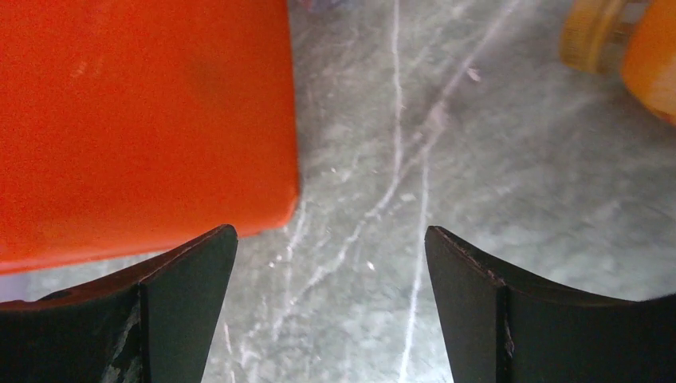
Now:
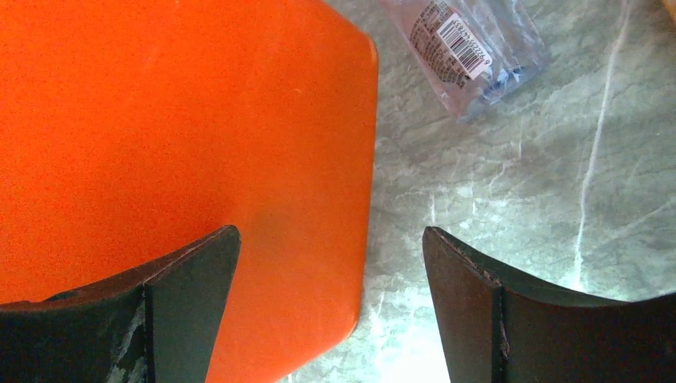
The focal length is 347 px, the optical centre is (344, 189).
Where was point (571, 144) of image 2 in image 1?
[383, 16]
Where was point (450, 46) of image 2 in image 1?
out of view
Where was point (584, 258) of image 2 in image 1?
[401, 85]
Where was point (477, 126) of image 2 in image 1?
[329, 25]
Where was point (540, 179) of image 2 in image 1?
[370, 45]
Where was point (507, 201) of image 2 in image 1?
[354, 67]
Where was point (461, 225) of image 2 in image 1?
[329, 96]
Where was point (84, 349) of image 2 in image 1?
on the gripper
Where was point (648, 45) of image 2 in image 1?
out of view
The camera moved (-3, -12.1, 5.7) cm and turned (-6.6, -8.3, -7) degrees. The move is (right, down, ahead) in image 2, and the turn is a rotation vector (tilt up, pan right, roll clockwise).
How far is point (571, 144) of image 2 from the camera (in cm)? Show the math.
Same point in image 1: (383, 16)
Lens distortion: small
With the camera's turn undone = (383, 16) rotated by (6.6, 8.3, 7) degrees = (466, -34)
Disparity in y = -34 − 144 = -178 px
Pixels from centre = -34 − 189 = -223 px
Depth = (focal length × move down − pixels from centre × move ahead) ÷ disparity = (347 × (-12.1) − (-223) × 5.7) ÷ (-178) = (-4198.7 − (-1271.1)) ÷ (-178) = -2927.6 ÷ (-178) = 16.4 cm
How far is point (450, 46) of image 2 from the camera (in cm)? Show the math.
Same point in image 1: out of view, so can't triangulate
Depth ≈ 15.8 cm
